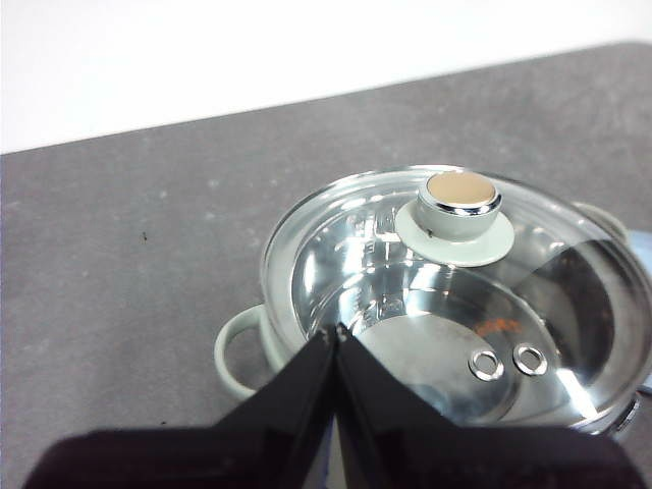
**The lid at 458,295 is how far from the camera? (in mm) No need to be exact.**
415 millimetres

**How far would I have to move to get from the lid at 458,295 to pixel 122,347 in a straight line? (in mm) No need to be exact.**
309 millimetres

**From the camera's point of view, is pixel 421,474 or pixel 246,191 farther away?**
pixel 246,191

